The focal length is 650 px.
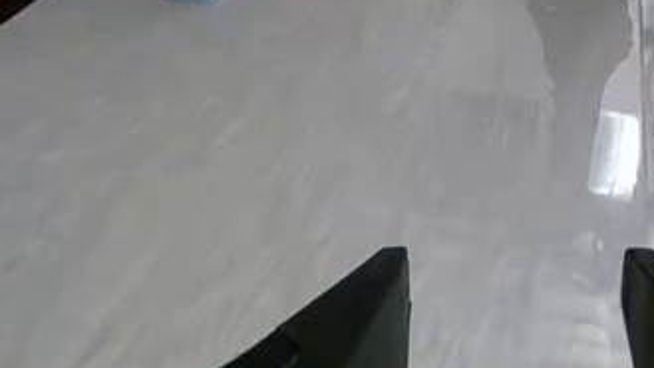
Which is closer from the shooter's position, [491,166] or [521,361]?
[521,361]

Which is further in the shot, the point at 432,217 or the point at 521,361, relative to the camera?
the point at 432,217

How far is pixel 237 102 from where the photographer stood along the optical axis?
387 mm

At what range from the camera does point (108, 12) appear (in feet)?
1.558

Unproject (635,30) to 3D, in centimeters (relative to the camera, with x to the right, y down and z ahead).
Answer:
(20.9, -10.5, 40.9)

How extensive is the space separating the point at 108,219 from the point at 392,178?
0.135 metres

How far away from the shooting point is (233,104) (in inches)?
15.18

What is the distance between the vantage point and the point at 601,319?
253 millimetres

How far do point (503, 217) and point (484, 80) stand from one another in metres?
0.115

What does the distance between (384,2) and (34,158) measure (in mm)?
243

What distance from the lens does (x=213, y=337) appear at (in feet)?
0.888

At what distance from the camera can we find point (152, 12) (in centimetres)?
47.1

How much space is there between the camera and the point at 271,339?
7.6cm

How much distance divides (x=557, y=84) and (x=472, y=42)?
0.223ft

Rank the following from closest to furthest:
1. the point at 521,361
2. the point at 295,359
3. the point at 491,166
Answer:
the point at 295,359 → the point at 521,361 → the point at 491,166

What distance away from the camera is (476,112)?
1.182 feet

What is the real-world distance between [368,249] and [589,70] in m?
0.194

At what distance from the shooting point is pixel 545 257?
280mm

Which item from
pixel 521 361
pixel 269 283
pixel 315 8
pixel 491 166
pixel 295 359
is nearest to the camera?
pixel 295 359

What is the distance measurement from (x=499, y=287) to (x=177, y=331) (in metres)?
0.134

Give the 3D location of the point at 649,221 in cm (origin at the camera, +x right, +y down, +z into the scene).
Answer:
(15.4, 1.8, 28.8)

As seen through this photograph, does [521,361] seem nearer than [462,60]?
Yes

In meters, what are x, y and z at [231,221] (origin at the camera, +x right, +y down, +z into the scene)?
(-0.043, 0.018, 0.317)
